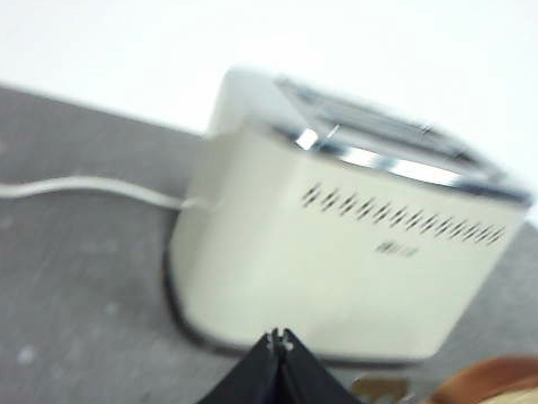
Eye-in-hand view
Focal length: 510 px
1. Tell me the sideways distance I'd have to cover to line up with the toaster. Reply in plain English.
4.1 cm to the right, roughly.
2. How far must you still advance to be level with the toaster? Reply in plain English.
I'd say 20.1 cm.
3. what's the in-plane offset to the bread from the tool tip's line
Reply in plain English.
Move 10.7 cm to the right and 7.7 cm down.
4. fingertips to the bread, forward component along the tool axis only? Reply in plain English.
Around 8.1 cm forward.
